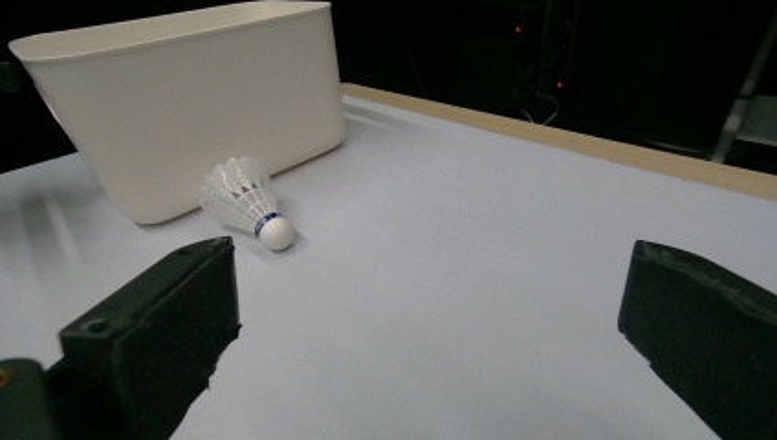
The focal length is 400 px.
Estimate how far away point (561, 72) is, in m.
1.578
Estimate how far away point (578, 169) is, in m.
0.374
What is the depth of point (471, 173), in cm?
38.8
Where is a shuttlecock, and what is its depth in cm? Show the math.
Position in the image: (235, 197)
Edges: (238, 228), (268, 174)
Apparent size = sqrt((268 - 238)^2 + (228 - 174)^2) = 62 px
Actual size: about 5.1 cm
Depth = focal length * actual size / apparent size = 400 * 5.1 / 62 = 32.9 cm
